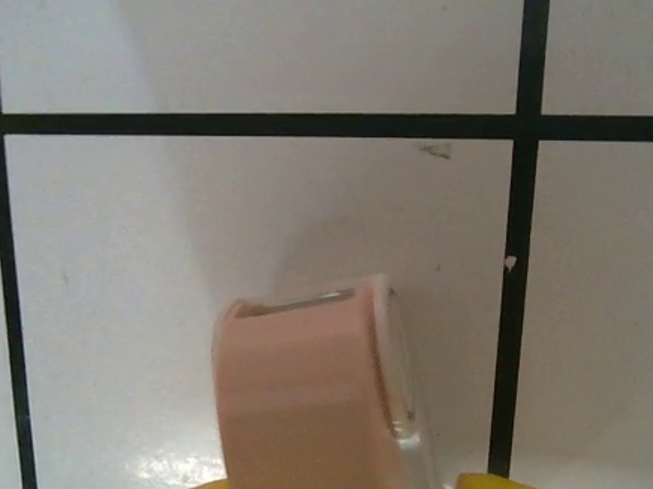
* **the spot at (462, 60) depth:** 0.097 metres.
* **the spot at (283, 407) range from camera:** 0.076 metres.
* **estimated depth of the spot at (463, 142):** 0.099 metres.
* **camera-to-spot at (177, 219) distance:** 0.112 metres.
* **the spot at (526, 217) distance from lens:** 0.098 metres.
